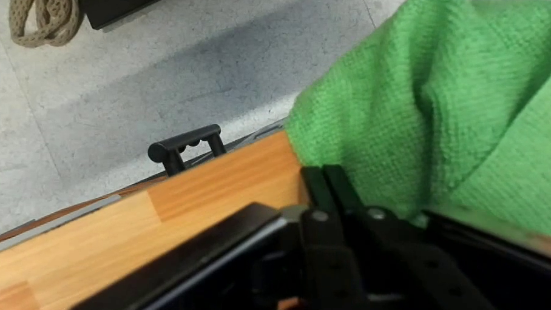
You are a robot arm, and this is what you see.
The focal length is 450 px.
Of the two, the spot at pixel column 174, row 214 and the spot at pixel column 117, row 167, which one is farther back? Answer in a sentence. It would be the spot at pixel column 117, row 167.
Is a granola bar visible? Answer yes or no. no
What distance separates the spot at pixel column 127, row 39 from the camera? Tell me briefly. 0.79 metres.
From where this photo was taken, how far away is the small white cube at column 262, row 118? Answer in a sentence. The camera can't see the small white cube from here.
